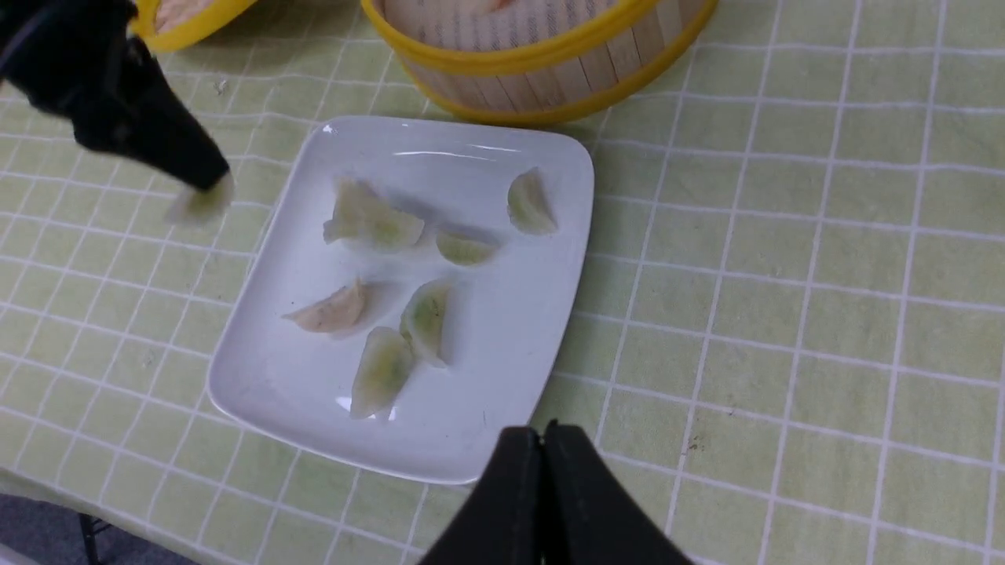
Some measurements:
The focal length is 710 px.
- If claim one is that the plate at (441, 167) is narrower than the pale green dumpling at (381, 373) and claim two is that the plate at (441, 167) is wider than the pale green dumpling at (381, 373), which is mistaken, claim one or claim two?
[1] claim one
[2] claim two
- [1] claim one
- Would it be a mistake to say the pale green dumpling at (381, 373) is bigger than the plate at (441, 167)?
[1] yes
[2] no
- [1] yes
